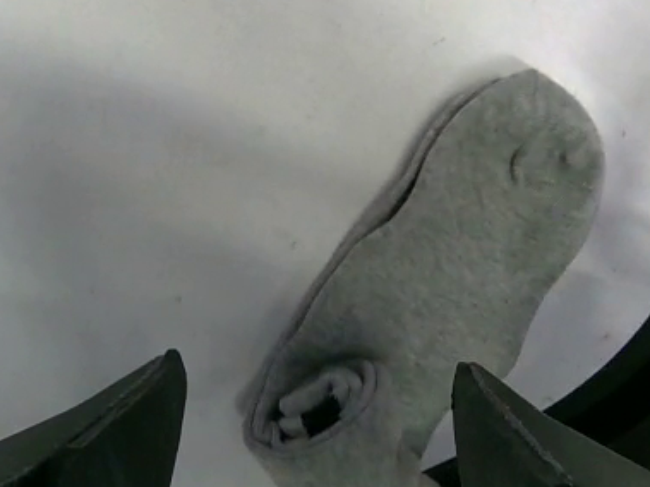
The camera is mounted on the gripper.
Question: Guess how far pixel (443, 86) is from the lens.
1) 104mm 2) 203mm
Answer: 2) 203mm

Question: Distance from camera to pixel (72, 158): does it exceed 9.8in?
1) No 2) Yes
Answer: 1) No

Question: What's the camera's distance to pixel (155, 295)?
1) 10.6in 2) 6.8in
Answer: 2) 6.8in

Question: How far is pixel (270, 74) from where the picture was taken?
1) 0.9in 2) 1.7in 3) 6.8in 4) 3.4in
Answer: 3) 6.8in

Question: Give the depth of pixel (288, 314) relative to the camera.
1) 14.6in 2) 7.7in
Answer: 2) 7.7in

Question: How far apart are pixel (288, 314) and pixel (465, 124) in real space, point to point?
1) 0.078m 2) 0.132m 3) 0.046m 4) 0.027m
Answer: 1) 0.078m

